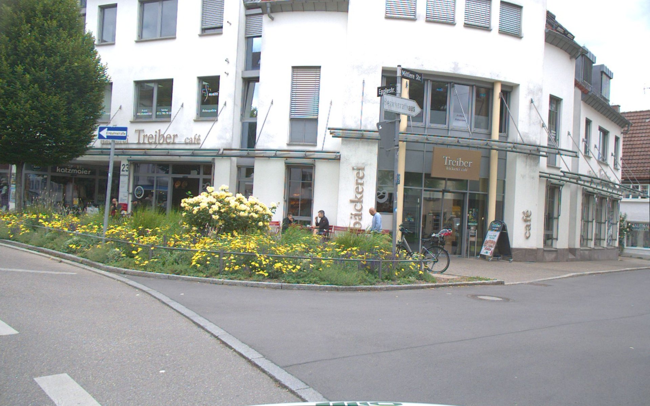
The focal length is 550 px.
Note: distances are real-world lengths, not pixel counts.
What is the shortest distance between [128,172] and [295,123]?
7.78 metres

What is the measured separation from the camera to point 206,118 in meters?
21.2

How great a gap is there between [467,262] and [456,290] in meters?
7.54

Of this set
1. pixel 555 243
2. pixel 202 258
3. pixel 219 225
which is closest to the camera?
pixel 202 258

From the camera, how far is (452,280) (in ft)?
38.2

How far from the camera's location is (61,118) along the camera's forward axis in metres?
17.4

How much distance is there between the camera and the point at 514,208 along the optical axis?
801 inches

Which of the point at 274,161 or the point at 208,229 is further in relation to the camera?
the point at 274,161

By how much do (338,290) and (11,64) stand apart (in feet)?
43.8

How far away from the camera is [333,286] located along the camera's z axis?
9588 mm

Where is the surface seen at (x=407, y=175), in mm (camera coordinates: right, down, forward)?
(2753, -813, 19513)

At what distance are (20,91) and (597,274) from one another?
18445 millimetres

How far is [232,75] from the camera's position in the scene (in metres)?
20.8

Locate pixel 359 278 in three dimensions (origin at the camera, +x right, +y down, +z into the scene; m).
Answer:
(0.53, 1.38, 10.05)

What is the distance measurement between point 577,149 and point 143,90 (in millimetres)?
19650

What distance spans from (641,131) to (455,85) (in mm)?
24711

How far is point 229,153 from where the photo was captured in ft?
62.1

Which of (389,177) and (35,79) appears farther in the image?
(389,177)

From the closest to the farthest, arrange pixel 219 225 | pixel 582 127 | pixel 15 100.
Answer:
pixel 219 225
pixel 15 100
pixel 582 127

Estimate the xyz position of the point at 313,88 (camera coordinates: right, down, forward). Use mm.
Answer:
(-595, -3838, 19706)

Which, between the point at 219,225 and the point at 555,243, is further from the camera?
the point at 555,243

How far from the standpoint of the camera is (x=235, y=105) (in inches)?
816

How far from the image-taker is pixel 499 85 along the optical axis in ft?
65.8
